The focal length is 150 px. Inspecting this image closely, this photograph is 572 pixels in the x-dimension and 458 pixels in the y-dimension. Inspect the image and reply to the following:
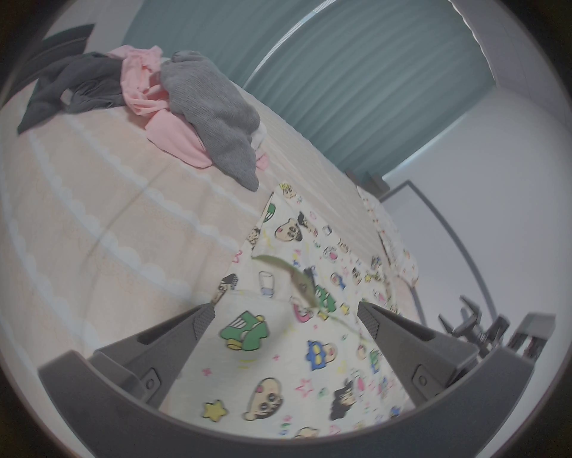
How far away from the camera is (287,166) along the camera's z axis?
0.45m

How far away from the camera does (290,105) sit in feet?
3.56

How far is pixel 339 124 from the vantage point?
3.873ft

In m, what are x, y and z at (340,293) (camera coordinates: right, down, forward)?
(0.102, 0.120, 0.263)

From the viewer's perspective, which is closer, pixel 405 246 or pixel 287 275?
pixel 287 275

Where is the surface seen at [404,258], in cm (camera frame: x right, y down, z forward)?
(60.6, 15.0, 65.8)

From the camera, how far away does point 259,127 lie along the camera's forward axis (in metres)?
0.31

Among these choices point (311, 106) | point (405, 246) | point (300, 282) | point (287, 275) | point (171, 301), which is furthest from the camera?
point (311, 106)

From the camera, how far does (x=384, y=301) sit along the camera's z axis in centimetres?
35.3

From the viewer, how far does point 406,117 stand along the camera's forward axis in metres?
1.02

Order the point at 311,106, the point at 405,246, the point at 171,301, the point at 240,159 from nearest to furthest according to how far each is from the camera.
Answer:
the point at 171,301, the point at 240,159, the point at 405,246, the point at 311,106

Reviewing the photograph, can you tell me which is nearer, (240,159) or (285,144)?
(240,159)

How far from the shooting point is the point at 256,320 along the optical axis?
14.3cm

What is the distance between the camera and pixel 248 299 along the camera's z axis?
0.493ft

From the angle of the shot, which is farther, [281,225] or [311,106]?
[311,106]

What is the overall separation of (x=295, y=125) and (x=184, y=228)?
4.640 ft

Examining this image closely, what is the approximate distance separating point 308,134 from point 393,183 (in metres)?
0.97

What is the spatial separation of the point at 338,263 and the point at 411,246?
1009mm

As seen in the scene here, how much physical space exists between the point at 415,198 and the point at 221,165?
1.48 metres

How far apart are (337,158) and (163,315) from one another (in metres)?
1.68

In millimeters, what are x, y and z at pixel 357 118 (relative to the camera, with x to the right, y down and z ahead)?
(642, -986, 1119)

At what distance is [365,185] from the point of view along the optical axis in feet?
5.07

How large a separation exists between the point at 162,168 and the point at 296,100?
1.35 meters
